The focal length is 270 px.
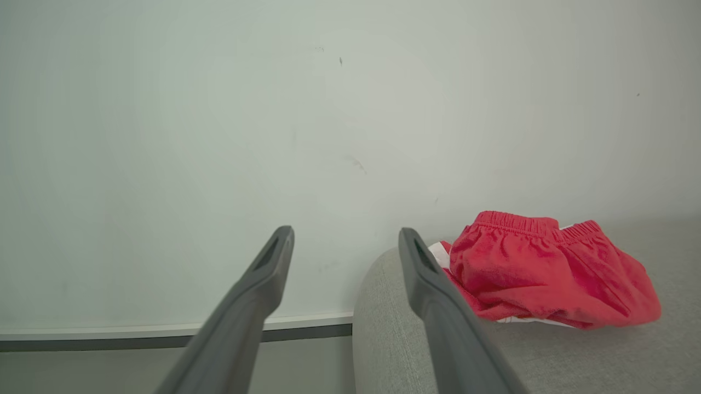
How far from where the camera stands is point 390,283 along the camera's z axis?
13.57 inches

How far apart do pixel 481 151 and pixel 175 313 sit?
721mm

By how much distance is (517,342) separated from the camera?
0.738 feet

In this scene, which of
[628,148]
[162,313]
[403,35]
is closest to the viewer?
[403,35]

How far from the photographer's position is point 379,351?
0.288 metres

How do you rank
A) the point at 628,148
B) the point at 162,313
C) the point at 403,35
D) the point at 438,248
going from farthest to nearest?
the point at 162,313, the point at 628,148, the point at 403,35, the point at 438,248

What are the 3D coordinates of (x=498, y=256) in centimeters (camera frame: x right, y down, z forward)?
(12.1, 3.1, 21.4)

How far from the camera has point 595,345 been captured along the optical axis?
209 mm

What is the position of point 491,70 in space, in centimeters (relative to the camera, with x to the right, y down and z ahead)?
(23.1, -24.1, 42.6)

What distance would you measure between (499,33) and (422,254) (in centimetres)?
47.9

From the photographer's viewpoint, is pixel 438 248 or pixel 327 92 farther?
pixel 327 92

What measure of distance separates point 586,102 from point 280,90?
0.526 meters

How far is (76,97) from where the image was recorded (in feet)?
1.300

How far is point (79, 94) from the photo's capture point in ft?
1.297

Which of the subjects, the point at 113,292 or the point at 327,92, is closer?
the point at 327,92

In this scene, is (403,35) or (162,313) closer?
(403,35)

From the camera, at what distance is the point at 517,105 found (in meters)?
0.451

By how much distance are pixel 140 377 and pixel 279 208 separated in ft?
1.574

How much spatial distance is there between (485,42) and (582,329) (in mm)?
415

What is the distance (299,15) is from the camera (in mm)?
380

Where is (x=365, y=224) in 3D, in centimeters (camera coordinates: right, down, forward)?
(3.2, 1.1, 53.1)

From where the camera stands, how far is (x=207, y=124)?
43.1 centimetres

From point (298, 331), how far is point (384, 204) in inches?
14.54
